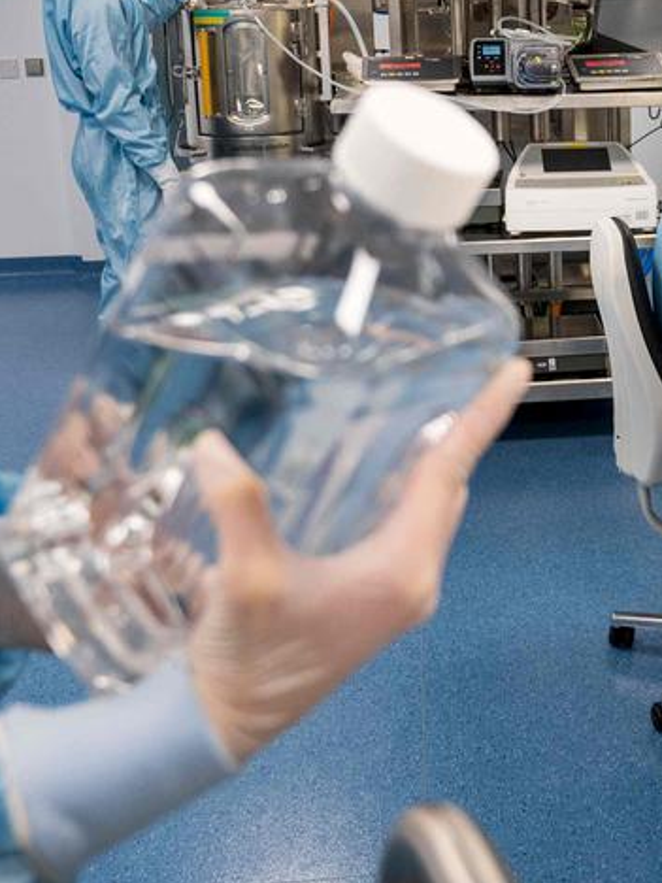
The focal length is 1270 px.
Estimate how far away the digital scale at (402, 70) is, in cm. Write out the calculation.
Opposite edges: (347, 70), (460, 75)
Actual size ≈ 35.3 cm
Size in the image = √((460 − 347)² + (75 − 70)²) = 113 px
Depth = focal length × actual size ÷ size in the image = 1270 × 35.3 ÷ 113 = 396.7 cm
